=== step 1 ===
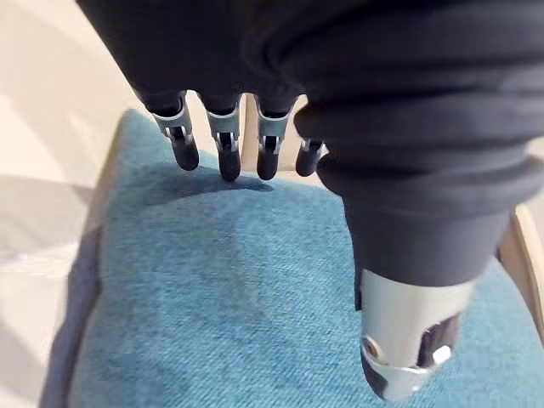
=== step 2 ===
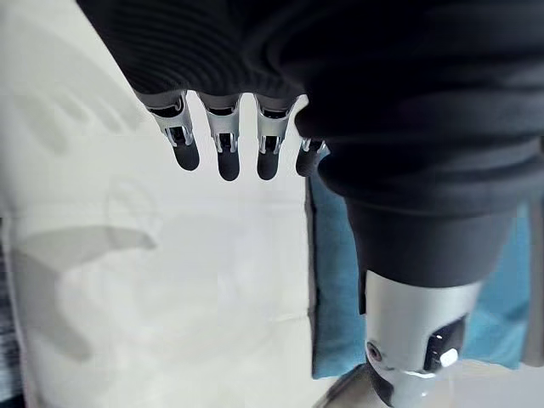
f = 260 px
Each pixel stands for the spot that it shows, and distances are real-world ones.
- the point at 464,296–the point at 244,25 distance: 8.7 centimetres.
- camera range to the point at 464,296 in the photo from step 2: 6.8 centimetres.
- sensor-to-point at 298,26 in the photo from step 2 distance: 5.5 centimetres.
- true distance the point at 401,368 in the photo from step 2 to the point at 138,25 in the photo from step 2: 11.9 centimetres.
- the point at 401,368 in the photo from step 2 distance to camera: 7.9 centimetres.
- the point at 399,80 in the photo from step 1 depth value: 4.9 centimetres.
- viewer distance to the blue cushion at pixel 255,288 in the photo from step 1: 14.4 centimetres.
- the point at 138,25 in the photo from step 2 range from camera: 6.3 centimetres.
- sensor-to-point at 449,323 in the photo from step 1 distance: 7.2 centimetres.
